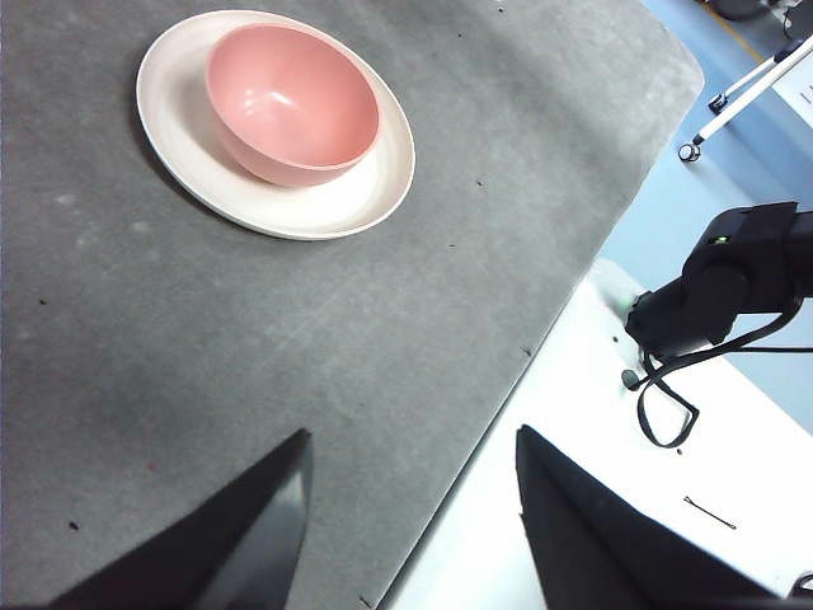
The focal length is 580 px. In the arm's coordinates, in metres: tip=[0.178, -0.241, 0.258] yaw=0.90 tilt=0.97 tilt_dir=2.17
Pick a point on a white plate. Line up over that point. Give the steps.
White plate: pixel (346, 206)
Spot straight below the gripper: (247, 576)
Error right in the picture ≈ 0.035 m
Error up in the picture ≈ 0.258 m
Picture right, in the arm's axes = (cos(yaw), sin(yaw)) = (cos(0.90), sin(0.90)) = (0.622, 0.783)
Picture up, in the arm's axes = (-sin(yaw), cos(yaw)) = (-0.783, 0.622)
Move = error right × picture right + error up × picture up = 0.035 × (0.622, 0.783) + 0.258 × (-0.783, 0.622) = (-0.180, 0.188) m
Goal = tip + move = (0.178, -0.241) + (-0.180, 0.188) = (-0.002, -0.053) m
Distance to move = √((-0.180)² + 0.188²) = 0.260 m
Lined up already (within 0.02 m)? 0.260 ≥ 0.02, so no
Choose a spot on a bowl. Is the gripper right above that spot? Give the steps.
Bowl: pixel (295, 104)
Spot straight below the gripper: (247, 576)
Error right in the picture ≈ -0.014 m (as if seen from straight overhead; perspective puts the point's pixel right of the landing spot)
Error up in the picture ≈ 0.332 m
Picture right, in the arm's axes = (cos(yaw), sin(yaw)) = (cos(0.90), sin(0.90)) = (0.622, 0.783)
Picture up, in the arm's axes = (-sin(yaw), cos(yaw)) = (-0.783, 0.622)
Move = error right × picture right + error up × picture up = -0.014 × (0.622, 0.783) + 0.332 × (-0.783, 0.622) = (-0.269, 0.196) m
Goal = tip + move = (0.178, -0.241) + (-0.269, 0.196) = (-0.091, -0.045) m
Distance to move = √((-0.269)² + 0.196²) = 0.333 m
Lined up (within 0.02 m)? 0.333 ≥ 0.02, so no
